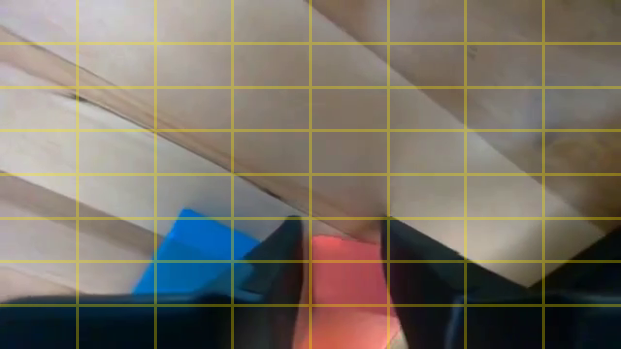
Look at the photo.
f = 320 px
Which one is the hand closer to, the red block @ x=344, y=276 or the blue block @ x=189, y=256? The red block
